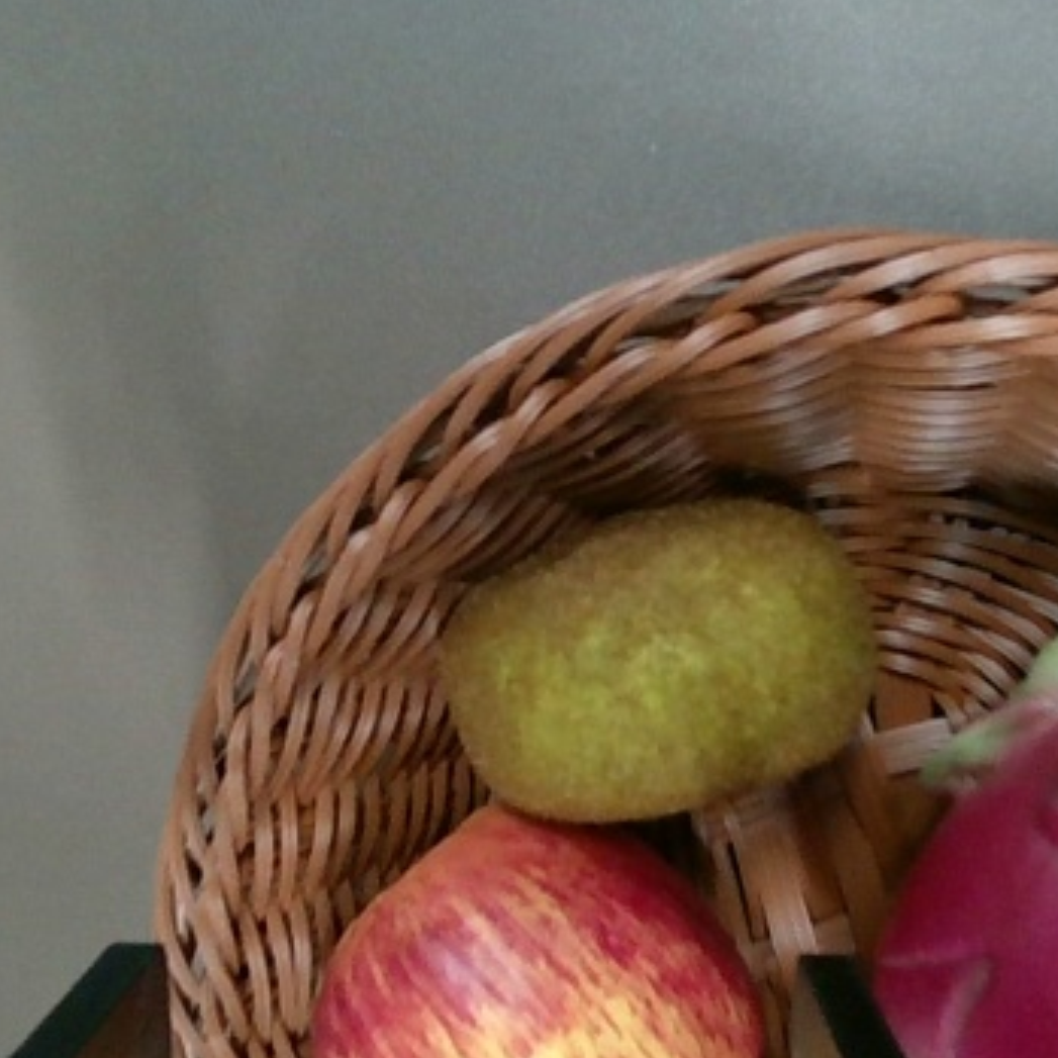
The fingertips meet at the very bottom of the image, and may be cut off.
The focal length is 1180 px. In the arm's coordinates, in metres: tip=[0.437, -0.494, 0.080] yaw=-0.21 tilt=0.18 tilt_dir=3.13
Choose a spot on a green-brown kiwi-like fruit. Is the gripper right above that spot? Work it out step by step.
Green-brown kiwi-like fruit: at (662, 656)
Spot straight below the gripper: (484, 1029)
Offset right in the picture ≈ 0.025 m
Offset up in the picture ≈ 0.051 m
Picture right, in the arm's axes = (cos(yaw), sin(yaw)) = (cos(-0.21), sin(-0.21)) = (0.978, -0.208)
Picture up, in the arm's axes = (-sin(yaw), cos(yaw)) = (0.208, 0.978)
Move = offset right · picture right + offset up · picture up = 0.025 · (0.978, -0.208) + 0.051 · (0.208, 0.978) = (0.035, 0.045) m
Target = tip + move = (0.437, -0.494) + (0.035, 0.045) = (0.472, -0.449) m
Distance to move = √(0.035² + 0.045²) = 0.057 m
Lined up (within 0.02 m)? 0.057 ≥ 0.02, so no
